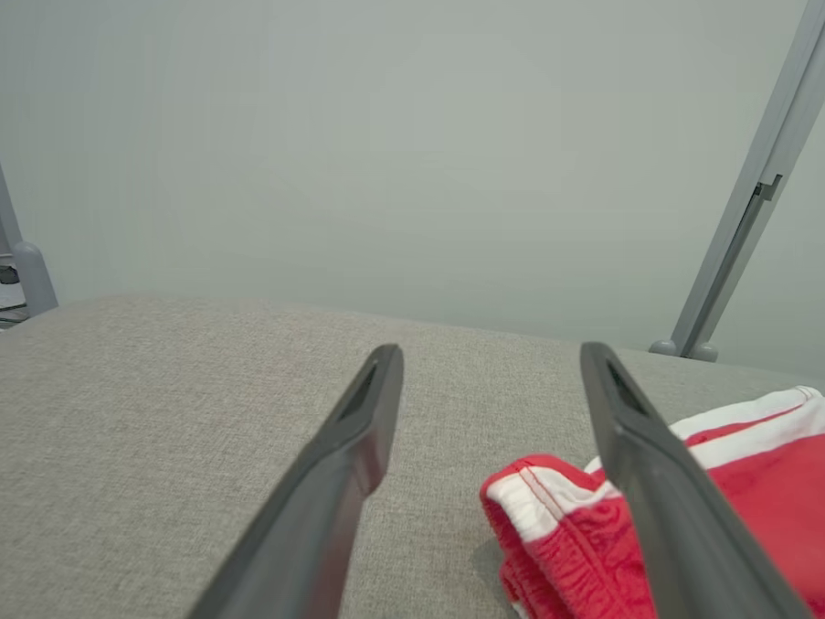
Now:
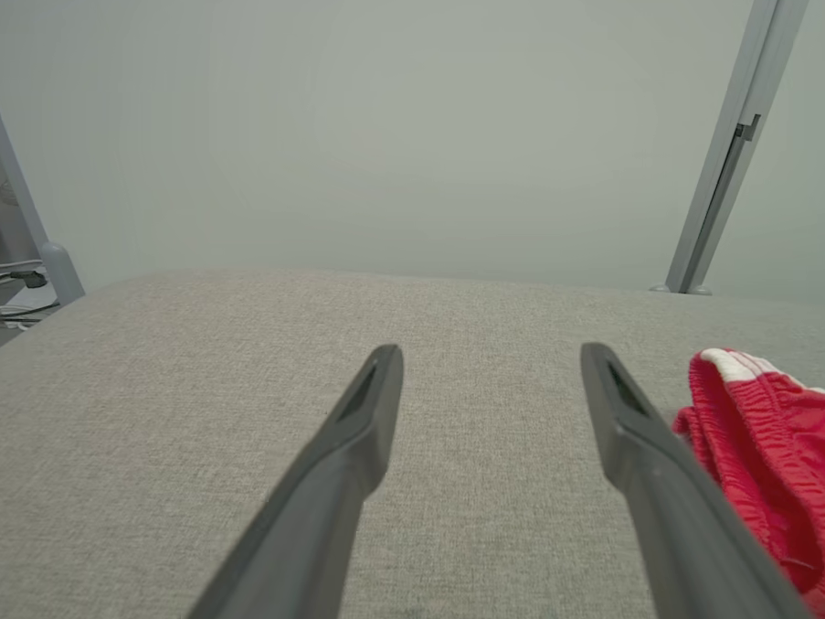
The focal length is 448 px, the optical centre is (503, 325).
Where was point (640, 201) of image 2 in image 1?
[652, 253]
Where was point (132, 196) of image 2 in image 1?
[116, 202]
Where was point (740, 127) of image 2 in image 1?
[760, 186]
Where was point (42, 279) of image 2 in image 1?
[16, 276]
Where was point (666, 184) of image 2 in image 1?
[679, 238]
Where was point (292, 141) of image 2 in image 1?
[292, 160]
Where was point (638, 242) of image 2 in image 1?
[645, 295]
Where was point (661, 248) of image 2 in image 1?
[669, 302]
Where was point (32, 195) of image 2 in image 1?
[10, 191]
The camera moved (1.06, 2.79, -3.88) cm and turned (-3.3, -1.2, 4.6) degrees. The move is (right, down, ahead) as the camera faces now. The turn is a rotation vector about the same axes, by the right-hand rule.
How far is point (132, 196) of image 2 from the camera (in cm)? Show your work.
Match in image 1: (116, 202)
Lens distortion: too large to triangulate
Estimated depth ≈ 62.8 cm
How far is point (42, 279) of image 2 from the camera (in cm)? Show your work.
Match in image 1: (16, 276)
Lens distortion: too large to triangulate
Estimated depth ≈ 93.9 cm
